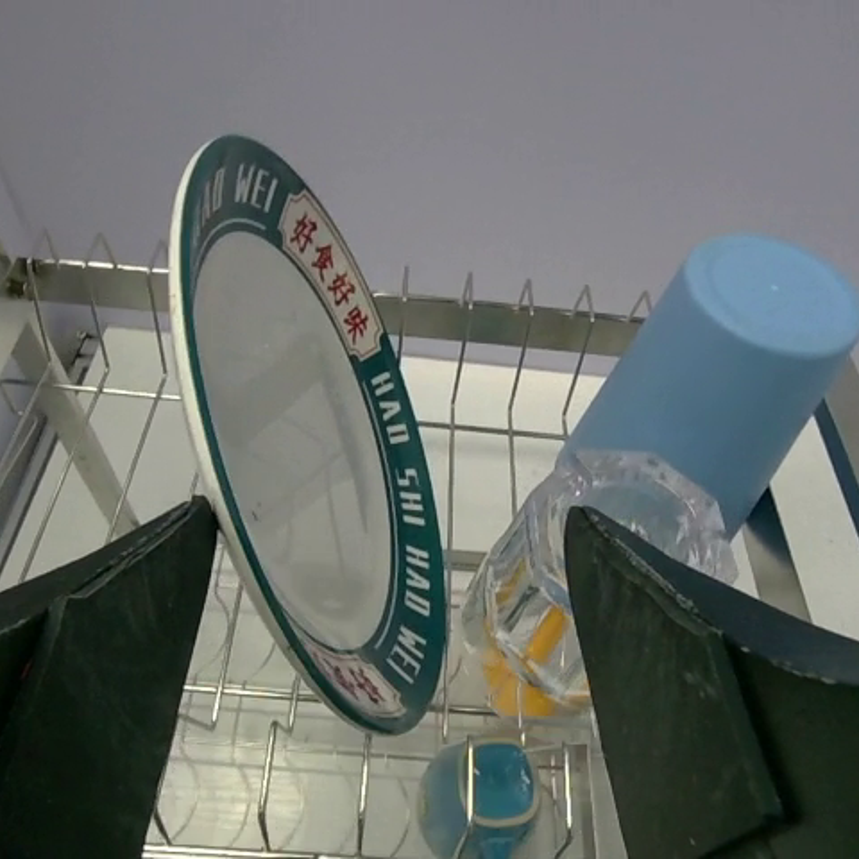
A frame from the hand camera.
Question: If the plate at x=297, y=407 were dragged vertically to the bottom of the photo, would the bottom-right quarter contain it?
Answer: no

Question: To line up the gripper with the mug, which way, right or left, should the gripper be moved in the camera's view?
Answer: right

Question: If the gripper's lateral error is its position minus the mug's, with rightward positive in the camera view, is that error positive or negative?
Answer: negative

